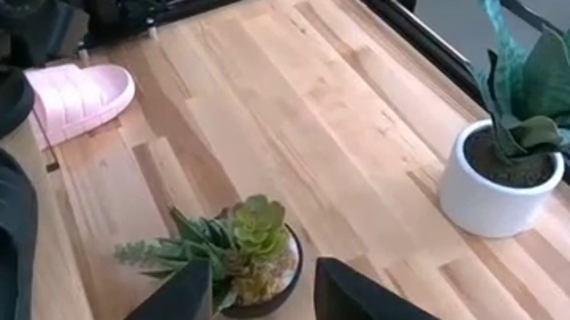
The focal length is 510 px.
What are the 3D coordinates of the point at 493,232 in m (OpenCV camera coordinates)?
(0.206, 0.073, 0.540)

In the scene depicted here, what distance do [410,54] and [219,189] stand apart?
13.76 inches

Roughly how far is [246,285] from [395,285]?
16.7 centimetres

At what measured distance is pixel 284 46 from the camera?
2.517ft

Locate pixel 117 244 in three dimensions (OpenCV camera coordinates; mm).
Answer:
(-179, 91, 529)

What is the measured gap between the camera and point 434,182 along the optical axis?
1.956 ft

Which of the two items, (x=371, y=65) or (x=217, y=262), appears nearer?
(x=217, y=262)

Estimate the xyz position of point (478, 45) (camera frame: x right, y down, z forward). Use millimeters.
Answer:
(832, -496, 2390)

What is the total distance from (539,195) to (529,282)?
0.282 feet

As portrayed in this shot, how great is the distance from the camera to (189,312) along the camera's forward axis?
75 mm

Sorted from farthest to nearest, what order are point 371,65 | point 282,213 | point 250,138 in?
point 371,65, point 250,138, point 282,213

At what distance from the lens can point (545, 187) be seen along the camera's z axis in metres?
0.496

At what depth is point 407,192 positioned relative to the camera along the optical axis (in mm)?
587

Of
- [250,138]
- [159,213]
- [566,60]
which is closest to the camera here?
[566,60]

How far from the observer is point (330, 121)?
2.170ft

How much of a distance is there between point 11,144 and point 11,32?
0.167 m

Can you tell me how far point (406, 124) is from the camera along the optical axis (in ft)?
2.164

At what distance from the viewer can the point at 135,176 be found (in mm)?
595

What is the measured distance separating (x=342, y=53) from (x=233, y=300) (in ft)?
1.490

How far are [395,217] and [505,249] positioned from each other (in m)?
0.110

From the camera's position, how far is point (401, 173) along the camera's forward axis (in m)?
0.605

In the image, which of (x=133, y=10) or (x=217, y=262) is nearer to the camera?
(x=217, y=262)

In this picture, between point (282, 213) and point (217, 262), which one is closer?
point (217, 262)
